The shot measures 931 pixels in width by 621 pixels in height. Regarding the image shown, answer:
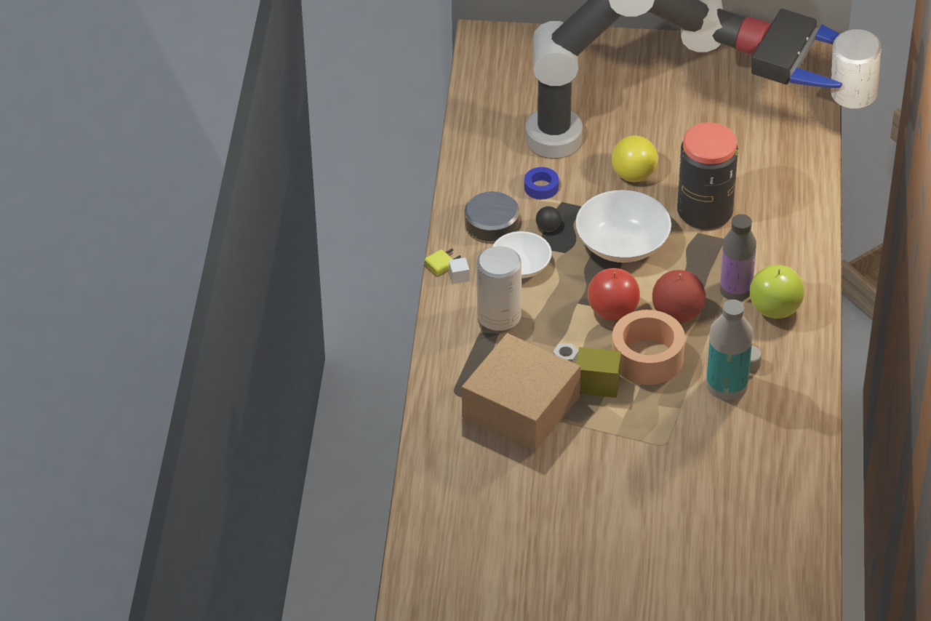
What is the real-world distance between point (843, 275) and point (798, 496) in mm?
1511

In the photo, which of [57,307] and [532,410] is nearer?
[532,410]

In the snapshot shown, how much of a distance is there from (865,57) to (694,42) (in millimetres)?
286

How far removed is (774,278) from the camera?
13.964 ft

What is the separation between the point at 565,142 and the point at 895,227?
0.661 m

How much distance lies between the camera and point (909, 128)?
15.326 ft

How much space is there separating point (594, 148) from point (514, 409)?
0.633 m

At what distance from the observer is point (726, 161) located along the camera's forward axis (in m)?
4.339

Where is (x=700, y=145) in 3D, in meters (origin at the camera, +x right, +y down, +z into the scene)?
(0.356, -0.251, 4.341)

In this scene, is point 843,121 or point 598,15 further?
point 843,121

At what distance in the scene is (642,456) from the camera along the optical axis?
13.506 feet

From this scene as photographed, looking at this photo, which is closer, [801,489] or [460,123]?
[801,489]

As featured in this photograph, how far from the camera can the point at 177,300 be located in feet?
18.255

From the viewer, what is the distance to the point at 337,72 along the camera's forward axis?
236.91 inches

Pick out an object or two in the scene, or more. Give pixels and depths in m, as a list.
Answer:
- nut [566,350]: 4.249 m
- bowl [623,225]: 4.433 m

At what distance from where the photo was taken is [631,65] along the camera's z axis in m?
4.697

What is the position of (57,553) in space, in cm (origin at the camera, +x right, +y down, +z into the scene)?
(-73.2, 43.7, 513.4)

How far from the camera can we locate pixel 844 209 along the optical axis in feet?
18.769
